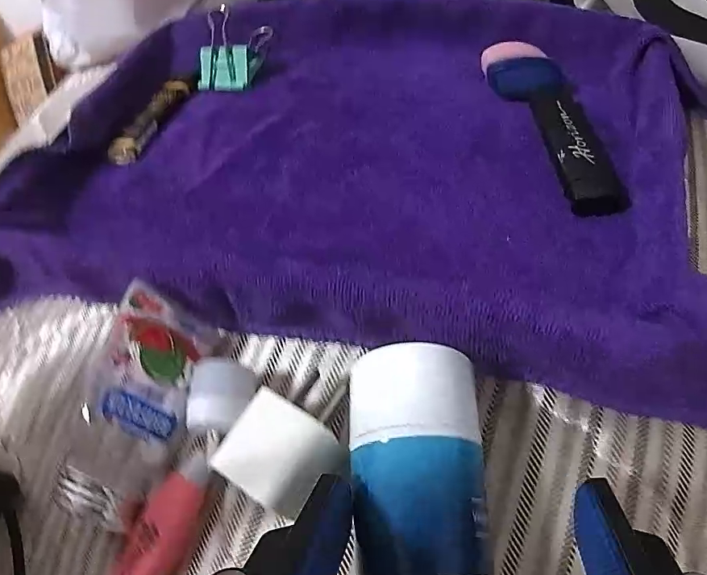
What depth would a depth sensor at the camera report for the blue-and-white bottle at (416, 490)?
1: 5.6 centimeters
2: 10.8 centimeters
2: 10.8 centimeters
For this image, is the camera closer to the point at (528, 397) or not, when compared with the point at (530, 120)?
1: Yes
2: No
1: Yes
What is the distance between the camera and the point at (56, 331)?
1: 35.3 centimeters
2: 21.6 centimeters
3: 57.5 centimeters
2: 21.6 centimeters
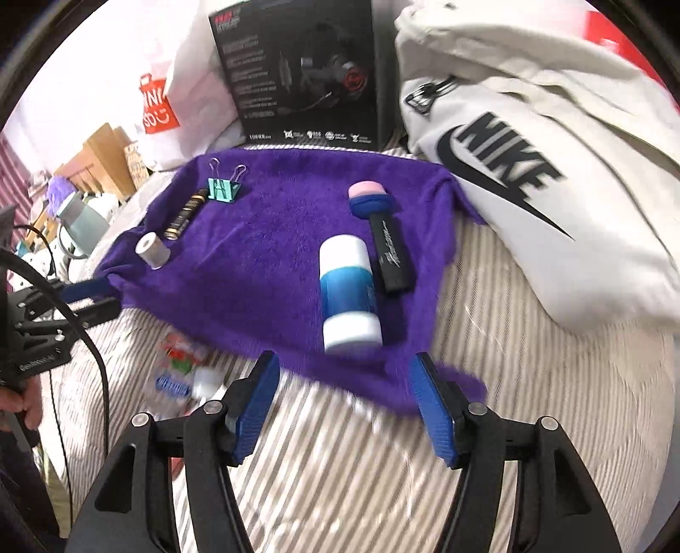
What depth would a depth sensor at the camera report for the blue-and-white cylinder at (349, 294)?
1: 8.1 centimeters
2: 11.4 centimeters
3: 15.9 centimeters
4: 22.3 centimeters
3: 15.9 centimeters
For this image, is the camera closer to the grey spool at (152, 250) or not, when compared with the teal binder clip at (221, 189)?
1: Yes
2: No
1: Yes
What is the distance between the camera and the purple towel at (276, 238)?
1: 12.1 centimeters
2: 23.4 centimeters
2: 23.4 centimeters
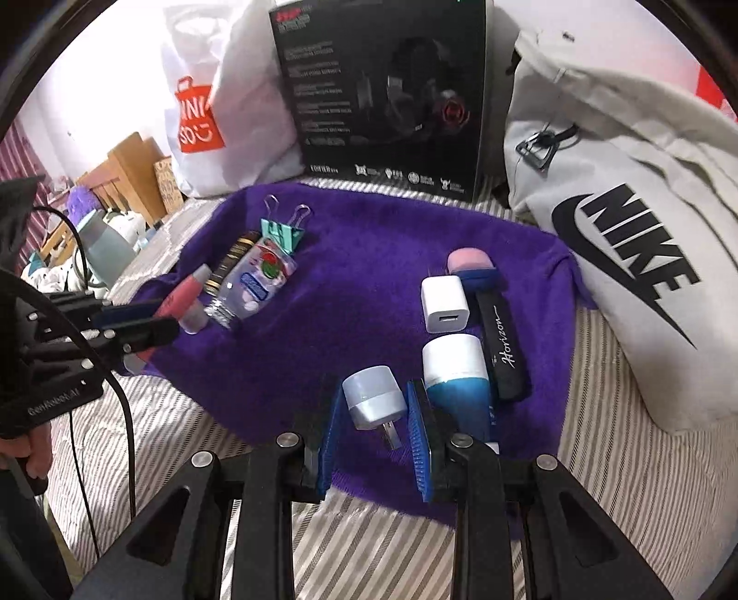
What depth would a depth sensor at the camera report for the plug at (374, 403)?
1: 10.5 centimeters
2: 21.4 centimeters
1: 10.5 centimeters
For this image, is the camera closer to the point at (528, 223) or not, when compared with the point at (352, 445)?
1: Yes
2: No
2: No
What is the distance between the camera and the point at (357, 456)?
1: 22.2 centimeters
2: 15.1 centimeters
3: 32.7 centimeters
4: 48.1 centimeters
2: 15.1 centimeters
